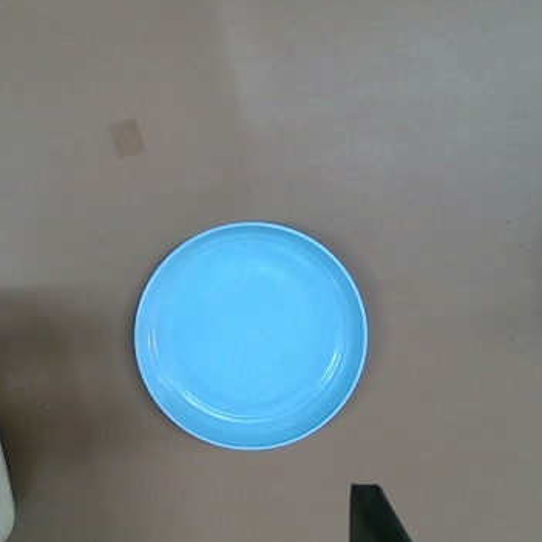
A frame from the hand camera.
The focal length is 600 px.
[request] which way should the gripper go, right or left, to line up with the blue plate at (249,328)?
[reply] right
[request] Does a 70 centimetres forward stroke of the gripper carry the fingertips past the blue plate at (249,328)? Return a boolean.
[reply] true
